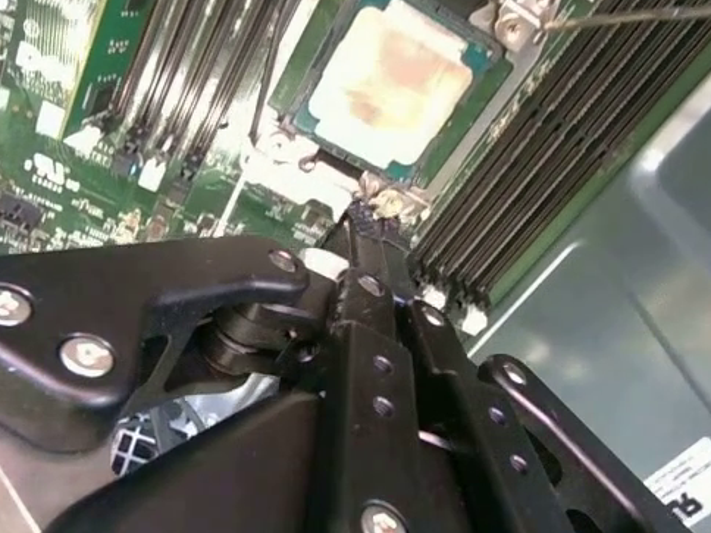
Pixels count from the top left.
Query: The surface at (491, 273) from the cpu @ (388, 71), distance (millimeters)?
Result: 93 mm
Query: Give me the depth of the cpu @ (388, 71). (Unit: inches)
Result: 7.4 in
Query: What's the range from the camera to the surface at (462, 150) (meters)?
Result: 0.211 m
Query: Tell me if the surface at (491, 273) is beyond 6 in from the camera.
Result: yes
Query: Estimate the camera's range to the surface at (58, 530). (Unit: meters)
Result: 0.053 m
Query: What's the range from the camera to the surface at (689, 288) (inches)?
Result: 6.8 in
